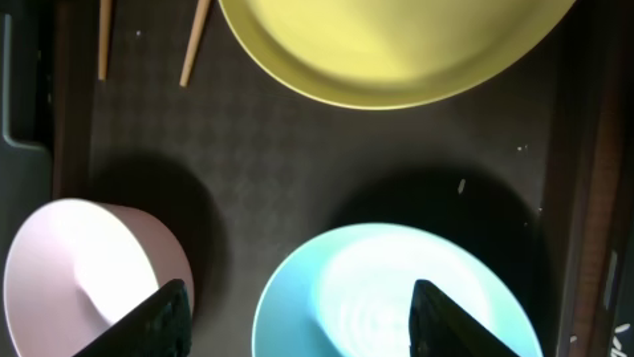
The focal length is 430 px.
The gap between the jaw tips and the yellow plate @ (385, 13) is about 16.8 cm.
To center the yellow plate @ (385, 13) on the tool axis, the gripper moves 4.4 cm right and 4.8 cm up.
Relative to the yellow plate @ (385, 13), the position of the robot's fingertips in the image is lower.
